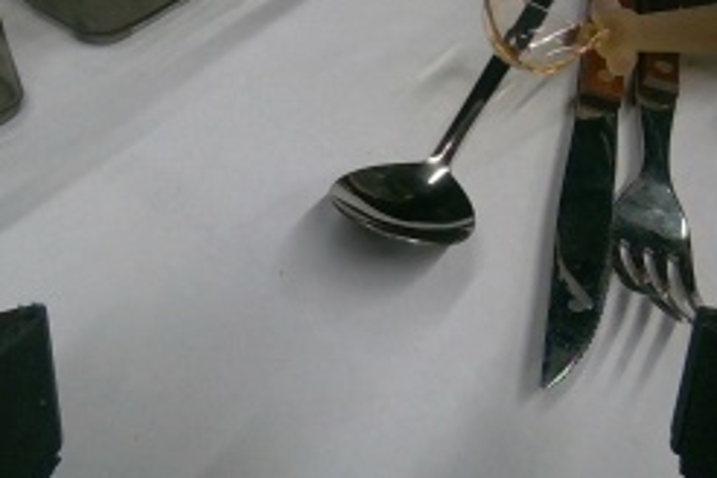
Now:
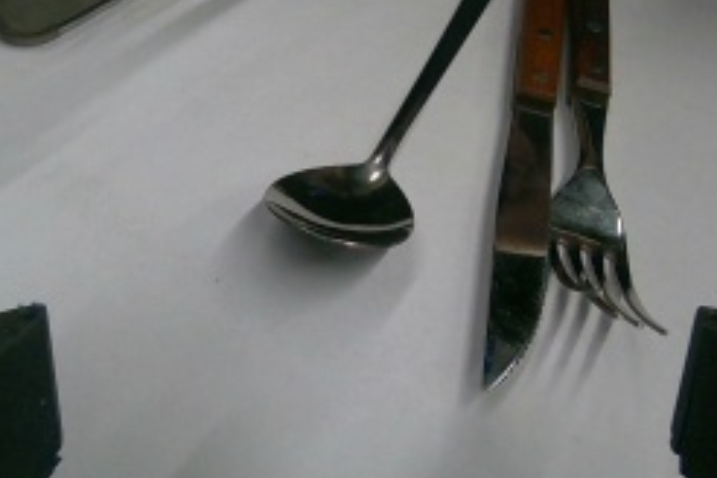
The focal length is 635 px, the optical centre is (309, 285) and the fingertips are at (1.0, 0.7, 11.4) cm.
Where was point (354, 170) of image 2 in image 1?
[416, 168]
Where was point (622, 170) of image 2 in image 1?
[688, 172]
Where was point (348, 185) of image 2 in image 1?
[410, 182]
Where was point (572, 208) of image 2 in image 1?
[636, 210]
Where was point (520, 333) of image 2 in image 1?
[578, 334]
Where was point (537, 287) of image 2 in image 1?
[598, 288]
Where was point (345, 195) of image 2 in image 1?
[408, 193]
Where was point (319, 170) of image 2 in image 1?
[382, 167]
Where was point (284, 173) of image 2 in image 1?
[348, 170]
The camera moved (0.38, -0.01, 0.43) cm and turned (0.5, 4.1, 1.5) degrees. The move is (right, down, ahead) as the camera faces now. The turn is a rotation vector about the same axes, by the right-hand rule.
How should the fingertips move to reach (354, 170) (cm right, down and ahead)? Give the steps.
Same point in image 1: (416, 168)
Lens distortion: small
Corrected for the turn = (416, 168) rotated by (-0.5, -4.1, -1.5) degrees = (367, 173)
Disparity in x = 367 - 354 = 13 px
Pixels from centre = 367 - 309 = 58 px
Depth = (focal length * move right - pixels from centre * move ahead) / disparity = (635 * 0.38 - 58 * 0.43) / 13 = (241.3 - 24.94) / 13 = 216.36 / 13 = 16.6 cm
Right of the camera = (x - centre x) * depth / focal length = (354 - 309) * 16.6 / 635 = 1.2 cm
Down from the camera = (y - centre y) * depth / focal length = (170 - 285) * 16.6 / 635 = -3.0 cm
Offset = (right, down, depth) - fingertips = (1.2, -3.0, 16.6) - (1.0, 0.7, 11.4) = (0.2, -3.7, 5.2) cm
Between the fingers? no
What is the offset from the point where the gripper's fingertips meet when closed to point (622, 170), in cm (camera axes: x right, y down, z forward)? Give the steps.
Same point in image 1: (688, 172)
Lens distortion: small
Corrected for the turn = (688, 172) rotated by (-0.5, -4.1, -1.5) degrees = (625, 173)
Disparity in x = 625 - 622 = 3 px, too small to triangulate
Depth by eye ~ 19.6 cm
Right of the camera = (x - centre x) * depth / focal length = (622 - 309) * 19.6 / 635 = 9.7 cm
Down from the camera = (y - centre y) * depth / focal length = (170 - 285) * 19.6 / 635 = -3.5 cm
Offset = (right, down, depth) - fingertips = (9.7, -3.5, 19.6) - (1.0, 0.7, 11.4) = (8.7, -4.2, 8.2) cm
Between the fingers? no
